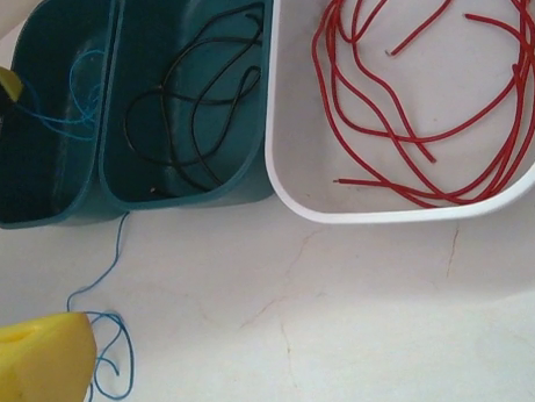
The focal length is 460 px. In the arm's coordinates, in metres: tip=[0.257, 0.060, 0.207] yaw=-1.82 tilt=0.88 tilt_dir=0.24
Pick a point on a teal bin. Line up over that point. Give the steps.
Teal bin: pixel (195, 14)
Where the gripper would land: (486, 319)
Error right in the image ≈ -0.242 m
Error up in the image ≈ 0.277 m
Image right, in the arm's axes = (cos(yaw), sin(yaw)) = (cos(-1.82), sin(-1.82)) = (-0.247, -0.969)
Image up, in the arm's axes = (-sin(yaw), cos(yaw)) = (0.969, -0.247)
Move = error right × image right + error up × image up = -0.242 × (-0.247, -0.969) + 0.277 × (0.969, -0.247) = (0.328, 0.166) m
Target = tip + move = (0.257, 0.060) + (0.328, 0.166) = (0.585, 0.226) m
Distance to move = √(0.328² + 0.166²) = 0.368 m
Lined up before moving (within 0.02 m)? 0.368 ≥ 0.02, so no
